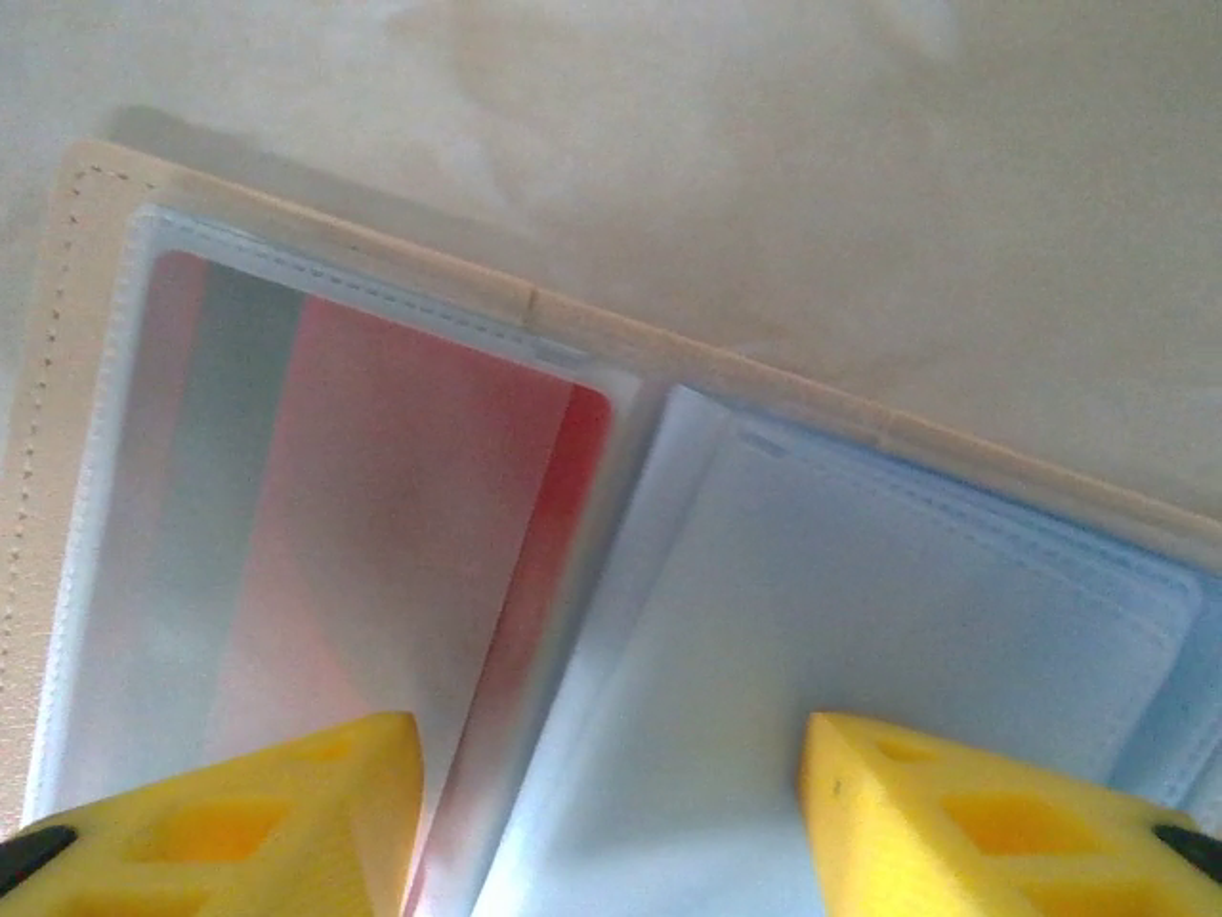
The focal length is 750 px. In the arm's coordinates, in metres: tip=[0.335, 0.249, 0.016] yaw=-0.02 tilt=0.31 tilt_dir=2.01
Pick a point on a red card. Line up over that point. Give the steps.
Red card: pixel (403, 537)
Where the gripper would land: (616, 750)
Gap right in the picture ~ -0.026 m
Gap up in the picture ~ 0.026 m
Picture right, in the arm's axes = (cos(yaw), sin(yaw)) = (cos(-0.02), sin(-0.02)) = (1.000, -0.020)
Picture up, in the arm's axes = (-sin(yaw), cos(yaw)) = (0.020, 1.000)
Move = gap right * picture right + gap up * picture up = -0.026 * (1.000, -0.020) + 0.026 * (0.020, 1.000) = (-0.025, 0.027) m
New position = tip + move = (0.335, 0.249) + (-0.025, 0.027) = (0.310, 0.276) m
Distance to move = sqrt((-0.025)**2 + 0.027**2) = 0.037 m
Already lined up (within 0.02 m)? 0.037 >= 0.02, so no
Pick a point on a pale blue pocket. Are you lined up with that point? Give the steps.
Pale blue pocket: pixel (879, 652)
Where the gripper would land: (616, 750)
Gap right in the picture ~ 0.031 m
Gap up in the picture ~ 0.015 m
Picture right, in the arm's axes = (cos(yaw), sin(yaw)) = (cos(-0.02), sin(-0.02)) = (1.000, -0.020)
Picture up, in the arm's axes = (-sin(yaw), cos(yaw)) = (0.020, 1.000)
Move = gap right * picture right + gap up * picture up = 0.031 * (1.000, -0.020) + 0.015 * (0.020, 1.000) = (0.031, 0.014) m
New position = tip + move = (0.335, 0.249) + (0.031, 0.014) = (0.366, 0.263) m
Distance to move = sqrt(0.031**2 + 0.014**2) = 0.034 m
Lined up (within 0.02 m)? 0.034 >= 0.02, so no
